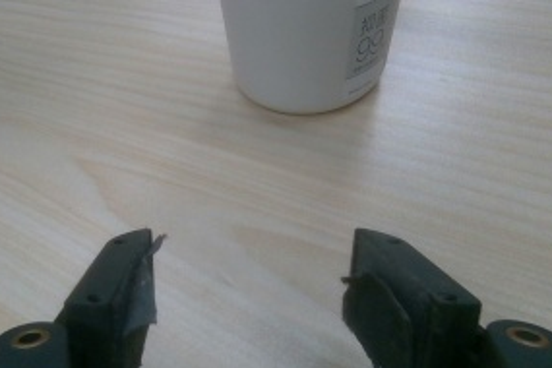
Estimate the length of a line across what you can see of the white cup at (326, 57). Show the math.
Actual size ≈ 6.4 cm
Edges: (231, 57), (386, 57)
Size in the image = 386 - 231 = 155 px
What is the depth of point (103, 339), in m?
0.07
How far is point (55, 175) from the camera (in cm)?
19.1
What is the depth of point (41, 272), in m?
0.16
